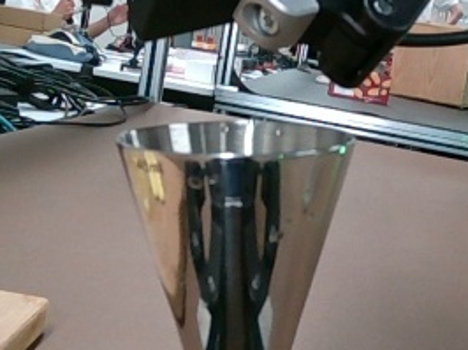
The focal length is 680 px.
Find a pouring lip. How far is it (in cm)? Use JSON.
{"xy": [212, 138], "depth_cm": 13.9}
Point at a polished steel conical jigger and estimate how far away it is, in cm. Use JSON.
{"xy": [234, 197], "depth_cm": 10.9}
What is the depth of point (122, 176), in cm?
75.4
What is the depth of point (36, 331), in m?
0.357
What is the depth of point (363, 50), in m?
0.223
